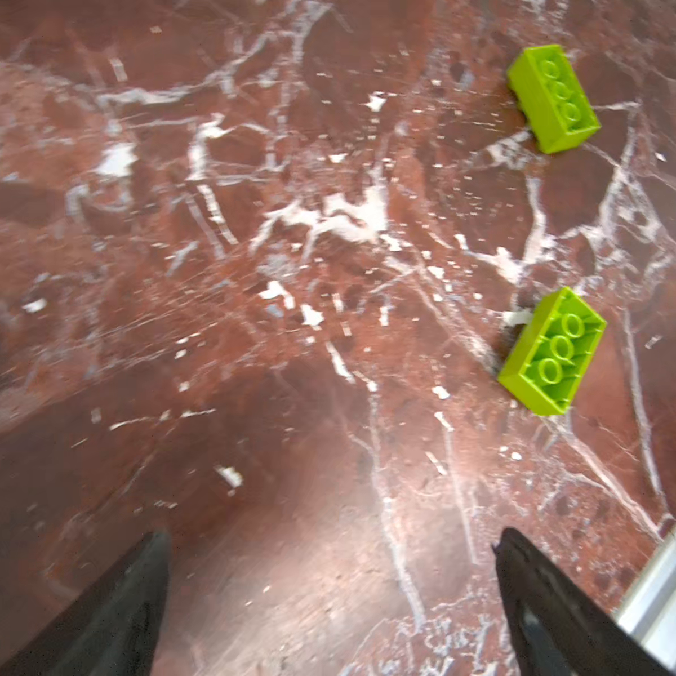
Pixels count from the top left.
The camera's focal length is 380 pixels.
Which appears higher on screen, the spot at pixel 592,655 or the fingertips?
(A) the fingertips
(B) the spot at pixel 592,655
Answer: A
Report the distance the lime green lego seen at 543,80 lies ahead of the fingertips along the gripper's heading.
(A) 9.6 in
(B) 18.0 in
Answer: A
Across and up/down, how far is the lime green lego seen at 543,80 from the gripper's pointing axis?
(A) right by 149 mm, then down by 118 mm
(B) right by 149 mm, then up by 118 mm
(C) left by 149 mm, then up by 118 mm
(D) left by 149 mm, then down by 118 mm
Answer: B
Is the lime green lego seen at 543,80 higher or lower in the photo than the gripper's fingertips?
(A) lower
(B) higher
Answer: B
